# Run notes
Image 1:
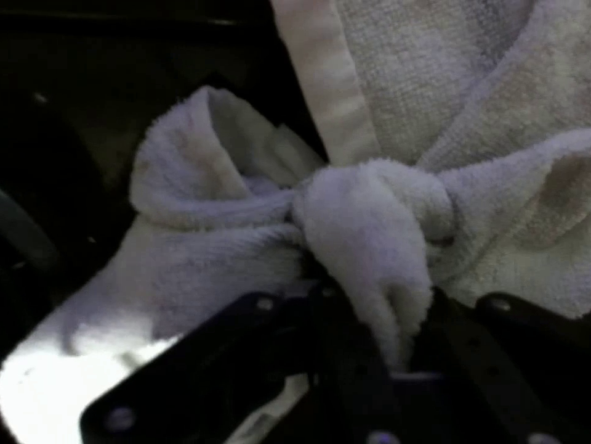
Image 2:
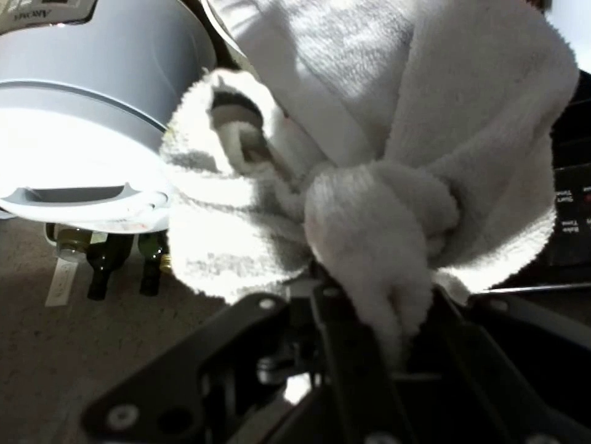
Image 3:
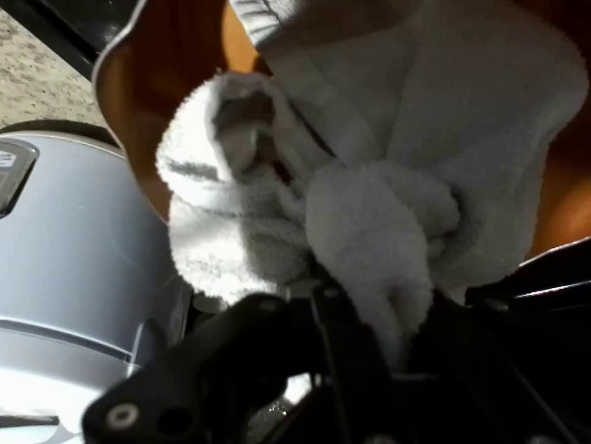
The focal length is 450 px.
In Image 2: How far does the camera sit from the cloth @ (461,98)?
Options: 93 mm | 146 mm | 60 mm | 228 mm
146 mm
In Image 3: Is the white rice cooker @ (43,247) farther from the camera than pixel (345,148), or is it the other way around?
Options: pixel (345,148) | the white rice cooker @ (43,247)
the white rice cooker @ (43,247)
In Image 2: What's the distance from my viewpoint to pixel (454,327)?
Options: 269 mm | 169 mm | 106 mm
106 mm
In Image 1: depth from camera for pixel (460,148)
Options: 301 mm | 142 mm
142 mm
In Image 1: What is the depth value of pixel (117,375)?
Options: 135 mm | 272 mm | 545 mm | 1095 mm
135 mm
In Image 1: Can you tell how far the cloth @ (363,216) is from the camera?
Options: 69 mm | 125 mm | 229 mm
125 mm
